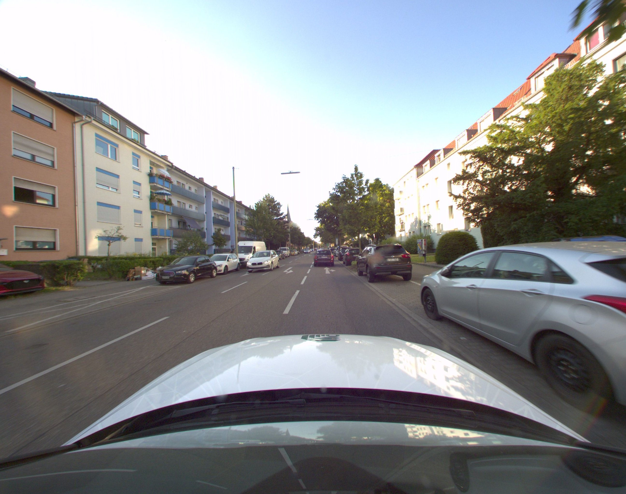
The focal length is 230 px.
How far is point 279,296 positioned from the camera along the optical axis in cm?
739

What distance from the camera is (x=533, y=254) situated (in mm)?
2695

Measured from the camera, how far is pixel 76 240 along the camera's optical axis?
17819 millimetres

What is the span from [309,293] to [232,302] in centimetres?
242

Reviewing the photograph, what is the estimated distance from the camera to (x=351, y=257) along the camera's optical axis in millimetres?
19401

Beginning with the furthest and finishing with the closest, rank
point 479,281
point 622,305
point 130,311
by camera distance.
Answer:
1. point 130,311
2. point 479,281
3. point 622,305

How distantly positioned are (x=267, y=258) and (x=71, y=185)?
51.4 ft

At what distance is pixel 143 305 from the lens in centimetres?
690

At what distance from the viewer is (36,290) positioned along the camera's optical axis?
933 cm

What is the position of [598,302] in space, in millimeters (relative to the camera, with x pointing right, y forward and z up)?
(2328, 1940, -466)

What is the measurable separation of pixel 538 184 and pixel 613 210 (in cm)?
232

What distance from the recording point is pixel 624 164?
7031 millimetres

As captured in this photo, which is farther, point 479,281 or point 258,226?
point 258,226

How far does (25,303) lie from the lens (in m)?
7.59

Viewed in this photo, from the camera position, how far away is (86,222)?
18.5 metres

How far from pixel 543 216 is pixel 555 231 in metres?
1.18

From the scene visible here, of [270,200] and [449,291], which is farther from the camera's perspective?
[270,200]

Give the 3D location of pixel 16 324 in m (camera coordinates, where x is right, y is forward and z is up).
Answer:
(-6.94, 5.40, -1.81)

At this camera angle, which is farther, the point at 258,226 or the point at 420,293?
the point at 258,226

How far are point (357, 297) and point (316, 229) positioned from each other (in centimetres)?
7110

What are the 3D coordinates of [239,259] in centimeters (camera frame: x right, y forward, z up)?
(-653, 1956, -112)

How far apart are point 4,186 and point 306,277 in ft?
61.3

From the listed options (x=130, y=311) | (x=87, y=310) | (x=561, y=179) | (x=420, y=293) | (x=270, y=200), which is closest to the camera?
(x=420, y=293)
